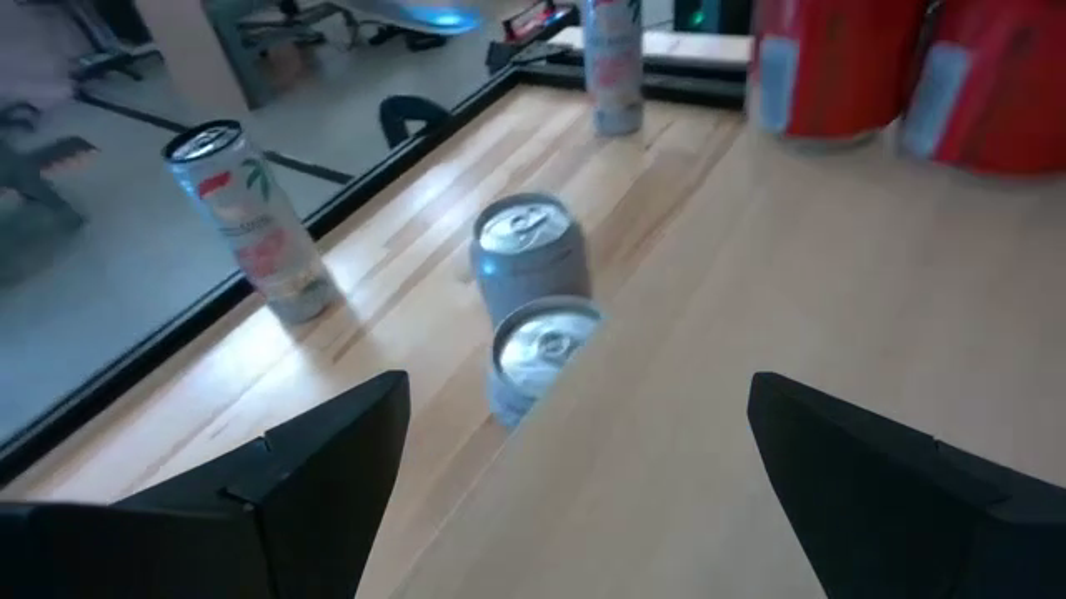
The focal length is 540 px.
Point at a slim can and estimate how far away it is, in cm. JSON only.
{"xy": [623, 34], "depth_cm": 49.9}
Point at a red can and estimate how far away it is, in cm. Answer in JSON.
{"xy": [835, 44], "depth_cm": 20.6}
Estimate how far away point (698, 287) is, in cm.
20.0
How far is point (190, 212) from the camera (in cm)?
254.0
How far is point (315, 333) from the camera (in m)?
0.433
